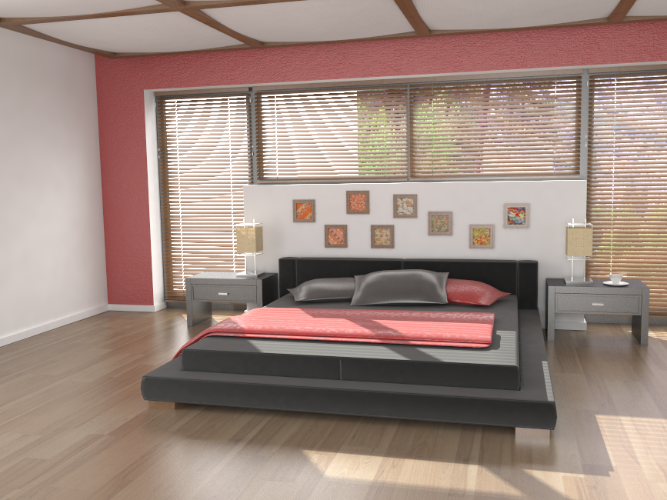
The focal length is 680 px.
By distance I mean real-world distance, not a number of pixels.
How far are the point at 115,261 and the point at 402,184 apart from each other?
2.92m

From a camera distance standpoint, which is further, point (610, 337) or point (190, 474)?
point (610, 337)

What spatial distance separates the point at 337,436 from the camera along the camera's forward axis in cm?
333

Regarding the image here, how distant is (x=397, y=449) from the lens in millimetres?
3157

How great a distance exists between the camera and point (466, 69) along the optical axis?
5.60 m

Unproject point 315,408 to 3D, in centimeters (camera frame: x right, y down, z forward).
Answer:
(-9, 82, 352)

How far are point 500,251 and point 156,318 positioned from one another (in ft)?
10.3

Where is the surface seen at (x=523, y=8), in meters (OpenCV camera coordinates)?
(1.22, -1.56, 4.40)

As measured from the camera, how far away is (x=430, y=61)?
18.6 feet

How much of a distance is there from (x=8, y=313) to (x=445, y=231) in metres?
3.57

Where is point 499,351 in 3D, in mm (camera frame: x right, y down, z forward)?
(893, 548, 3665)

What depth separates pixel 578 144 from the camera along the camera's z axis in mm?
5603

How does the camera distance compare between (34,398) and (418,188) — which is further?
(418,188)

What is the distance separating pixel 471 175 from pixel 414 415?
297 cm

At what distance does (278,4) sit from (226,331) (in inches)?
82.6

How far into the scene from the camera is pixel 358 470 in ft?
9.65

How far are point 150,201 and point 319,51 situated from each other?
84.1 inches

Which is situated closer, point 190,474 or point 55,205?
point 190,474

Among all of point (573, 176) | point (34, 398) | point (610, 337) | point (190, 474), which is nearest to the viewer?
point (190, 474)

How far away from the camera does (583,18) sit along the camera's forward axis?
4.97 metres

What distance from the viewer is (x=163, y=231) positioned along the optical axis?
6.65 m

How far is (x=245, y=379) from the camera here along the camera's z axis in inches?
144

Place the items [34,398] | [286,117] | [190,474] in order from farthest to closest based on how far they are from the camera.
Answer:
[286,117] → [34,398] → [190,474]
